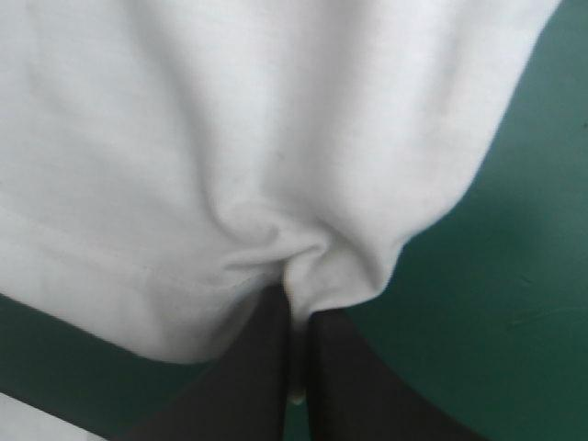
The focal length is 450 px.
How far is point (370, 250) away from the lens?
0.334ft

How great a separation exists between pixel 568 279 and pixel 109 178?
0.367ft

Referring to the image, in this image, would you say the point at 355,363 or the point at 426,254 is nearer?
the point at 355,363

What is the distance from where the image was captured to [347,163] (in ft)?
0.317

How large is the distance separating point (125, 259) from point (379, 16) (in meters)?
0.084

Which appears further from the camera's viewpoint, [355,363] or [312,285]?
[312,285]

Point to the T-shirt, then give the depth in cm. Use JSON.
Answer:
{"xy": [302, 257], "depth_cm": 10.9}

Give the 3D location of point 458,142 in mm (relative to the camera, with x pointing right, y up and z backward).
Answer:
(35, 12, -96)

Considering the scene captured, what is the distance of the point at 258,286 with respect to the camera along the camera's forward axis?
115 mm

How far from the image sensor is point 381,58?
0.090 m

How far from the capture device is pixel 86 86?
0.335 ft

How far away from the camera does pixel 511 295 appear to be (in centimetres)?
11.2

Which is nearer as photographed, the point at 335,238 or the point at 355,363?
the point at 355,363

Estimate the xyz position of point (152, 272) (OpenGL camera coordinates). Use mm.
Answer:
(-36, -19, -117)

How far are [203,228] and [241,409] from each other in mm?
52

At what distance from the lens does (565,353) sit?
0.384 ft

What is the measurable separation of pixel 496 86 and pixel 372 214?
0.036 metres

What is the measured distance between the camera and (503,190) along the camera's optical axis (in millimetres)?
103
